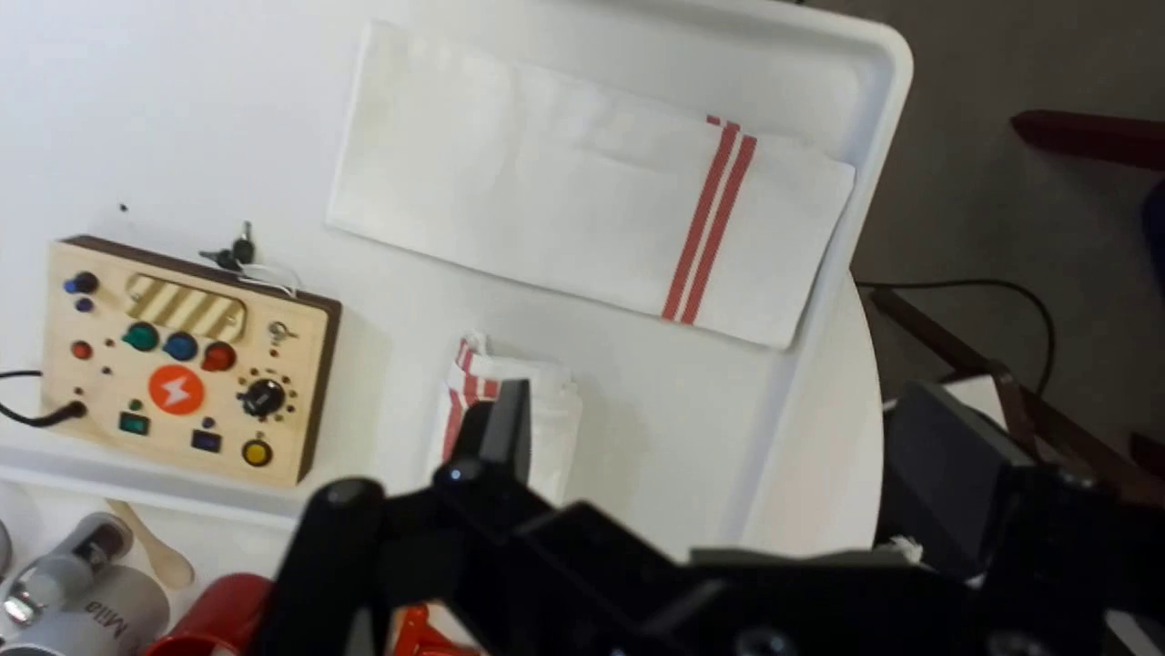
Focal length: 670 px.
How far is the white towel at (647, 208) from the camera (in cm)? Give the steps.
Actual size ≈ 34.8 cm
Edge pixels: (350, 124), (821, 257)
Size in pixels = √((821 - 350)² + (257 - 124)²) = 489 px
Distance from the camera = focal length × actual size / size in pixels = 670 × 34.8 / 489 = 47.7 cm
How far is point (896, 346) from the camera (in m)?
1.28
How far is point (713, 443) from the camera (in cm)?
52.6
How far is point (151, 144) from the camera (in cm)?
47.9
